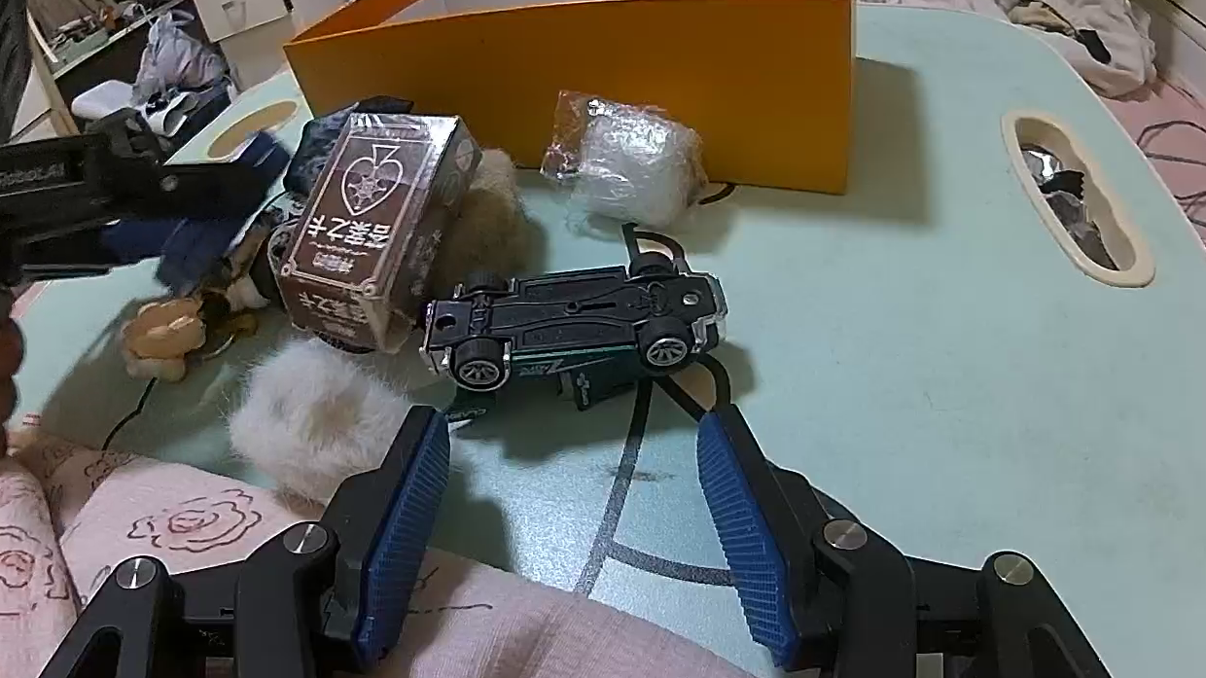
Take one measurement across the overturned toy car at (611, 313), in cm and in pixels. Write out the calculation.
Actual size: about 6.3 cm
Edge pixels: (449, 377), (711, 275)
Size in the image = sqrt((711 - 449)^2 + (377 - 275)^2) = 281 px
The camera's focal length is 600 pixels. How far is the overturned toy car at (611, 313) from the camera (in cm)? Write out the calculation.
Depth = focal length * actual size / size in the image = 600 * 6.3 / 281 = 13.5 cm
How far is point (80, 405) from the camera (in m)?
0.18
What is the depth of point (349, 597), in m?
0.07
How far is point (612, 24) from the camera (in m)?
0.17
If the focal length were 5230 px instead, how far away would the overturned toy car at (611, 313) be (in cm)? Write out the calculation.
Depth = focal length * actual size / size in the image = 5230 * 6.3 / 281 = 117.3 cm
